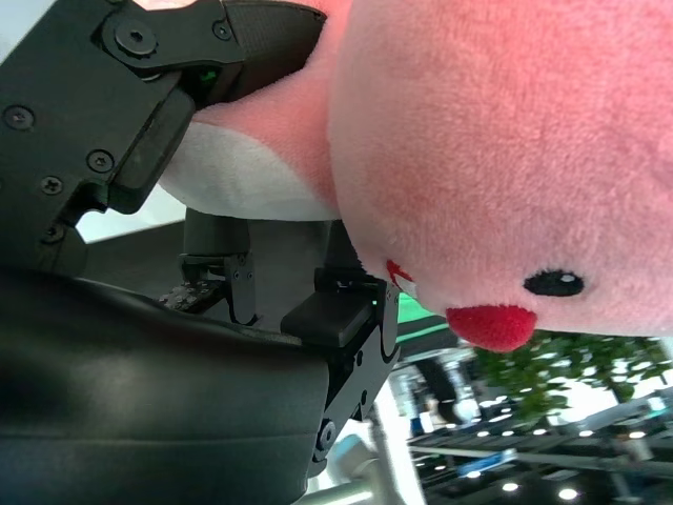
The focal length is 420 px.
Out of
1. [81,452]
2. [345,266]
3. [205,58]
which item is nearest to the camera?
[81,452]

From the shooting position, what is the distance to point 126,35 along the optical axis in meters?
0.068

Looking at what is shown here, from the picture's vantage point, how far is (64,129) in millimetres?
63

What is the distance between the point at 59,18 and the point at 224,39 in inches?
1.03

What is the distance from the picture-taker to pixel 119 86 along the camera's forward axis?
67 mm

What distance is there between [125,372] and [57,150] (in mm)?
35

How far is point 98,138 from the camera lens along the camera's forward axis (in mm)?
65

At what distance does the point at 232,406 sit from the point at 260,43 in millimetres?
67

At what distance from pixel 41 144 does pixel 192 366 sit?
1.59 inches

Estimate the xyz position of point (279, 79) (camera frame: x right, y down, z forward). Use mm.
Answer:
(-13, -37, 86)

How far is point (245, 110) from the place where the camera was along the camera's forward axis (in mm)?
84

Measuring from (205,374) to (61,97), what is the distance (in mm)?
48

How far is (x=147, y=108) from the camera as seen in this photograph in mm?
69

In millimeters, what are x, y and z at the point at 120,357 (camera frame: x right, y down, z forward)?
(-30, 14, 56)

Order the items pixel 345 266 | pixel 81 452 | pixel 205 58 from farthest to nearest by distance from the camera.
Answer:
pixel 345 266
pixel 205 58
pixel 81 452

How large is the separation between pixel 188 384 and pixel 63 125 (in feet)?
0.144

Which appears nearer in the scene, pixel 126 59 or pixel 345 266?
pixel 126 59

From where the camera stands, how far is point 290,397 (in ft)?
0.249

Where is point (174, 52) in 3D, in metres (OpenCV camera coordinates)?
(-0.029, -0.036, 0.072)

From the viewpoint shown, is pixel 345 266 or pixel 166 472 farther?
pixel 345 266

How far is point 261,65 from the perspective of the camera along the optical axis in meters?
0.082

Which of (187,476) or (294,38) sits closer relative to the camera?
(187,476)

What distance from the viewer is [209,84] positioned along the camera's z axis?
0.264 feet
